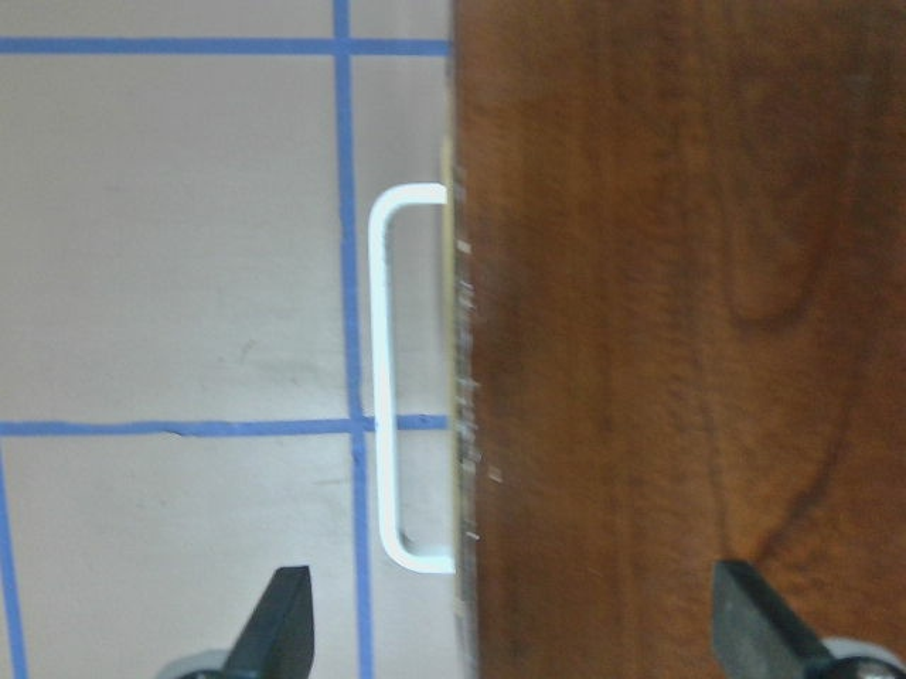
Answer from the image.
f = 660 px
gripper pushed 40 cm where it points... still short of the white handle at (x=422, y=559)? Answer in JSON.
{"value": false}
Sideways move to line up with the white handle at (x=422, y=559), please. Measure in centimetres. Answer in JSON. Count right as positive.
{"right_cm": -3.9}
